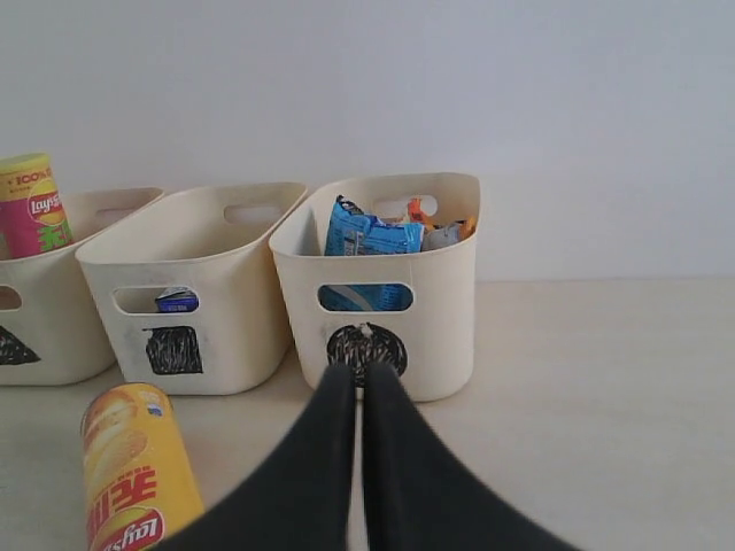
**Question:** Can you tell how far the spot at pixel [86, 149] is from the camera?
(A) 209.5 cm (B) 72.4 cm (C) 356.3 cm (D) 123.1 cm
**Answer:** B

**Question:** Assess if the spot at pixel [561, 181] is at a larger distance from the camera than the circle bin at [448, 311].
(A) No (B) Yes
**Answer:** B

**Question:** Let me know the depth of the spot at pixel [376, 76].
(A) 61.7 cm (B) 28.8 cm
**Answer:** A

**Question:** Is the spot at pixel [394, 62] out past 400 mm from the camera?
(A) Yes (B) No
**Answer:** A

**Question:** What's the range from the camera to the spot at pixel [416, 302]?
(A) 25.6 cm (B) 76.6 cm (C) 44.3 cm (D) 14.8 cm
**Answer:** C

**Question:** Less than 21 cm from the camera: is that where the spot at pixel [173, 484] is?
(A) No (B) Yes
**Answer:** A

